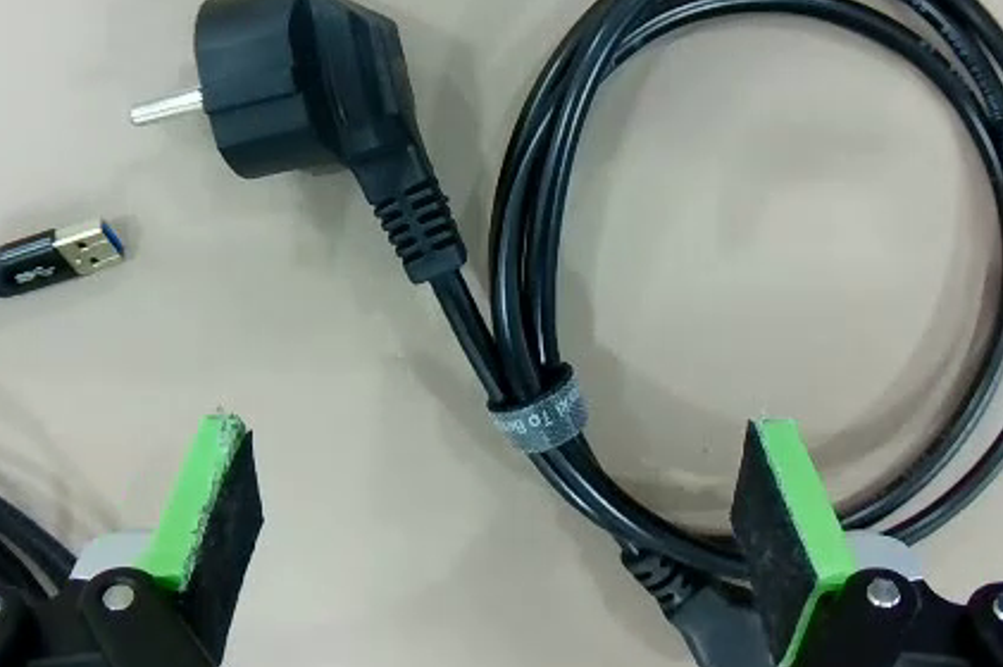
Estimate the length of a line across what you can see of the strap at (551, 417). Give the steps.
Real span ≈ 1.7 cm
Edge pixels: (506, 435), (584, 405)
Span in pixels = sqrt((584 - 506)^2 + (435 - 405)^2) = 84 px
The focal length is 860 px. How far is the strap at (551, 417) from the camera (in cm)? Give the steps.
Depth = focal length * real span / span in pixels = 860 * 1.7 / 84 = 17.4 cm
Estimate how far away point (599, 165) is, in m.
0.185
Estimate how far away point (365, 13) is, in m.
0.159
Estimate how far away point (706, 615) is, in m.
0.180
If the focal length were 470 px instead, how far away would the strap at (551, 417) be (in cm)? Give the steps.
Depth = focal length * real span / span in pixels = 470 * 1.7 / 84 = 9.5 cm
